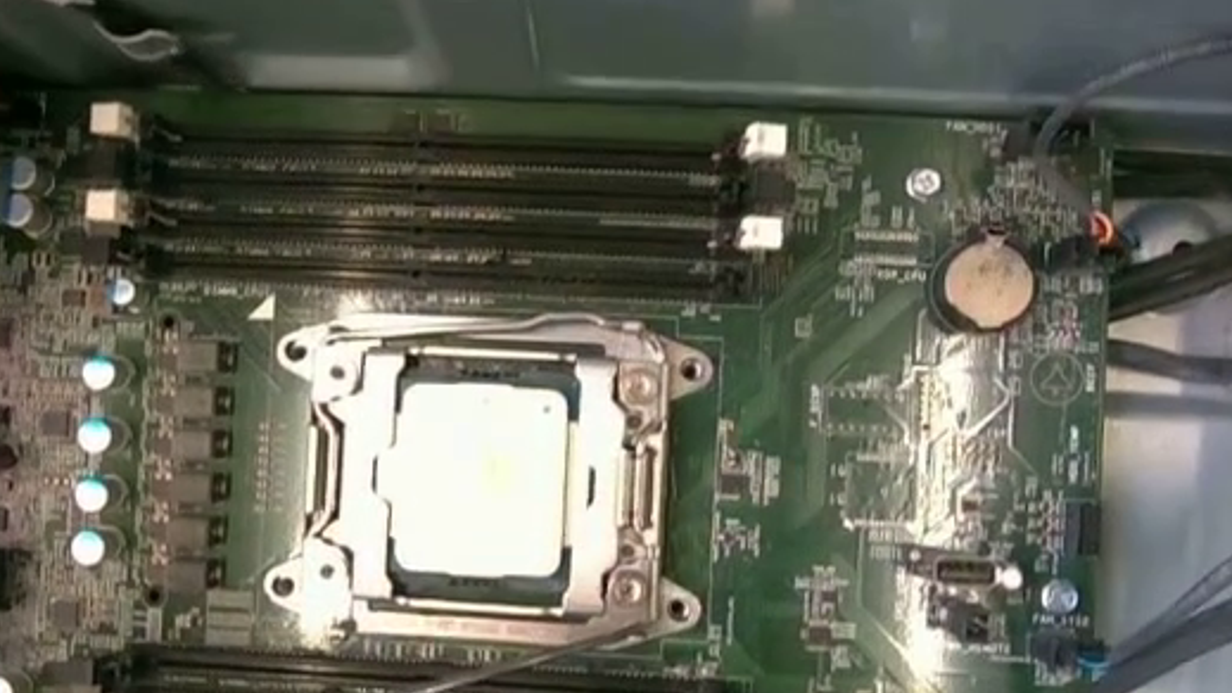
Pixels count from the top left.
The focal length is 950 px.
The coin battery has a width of 2.4 cm.
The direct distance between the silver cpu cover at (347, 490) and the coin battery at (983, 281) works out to 15.3 cm.
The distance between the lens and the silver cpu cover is 21.8 cm.
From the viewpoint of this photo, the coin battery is 21.3 cm away.
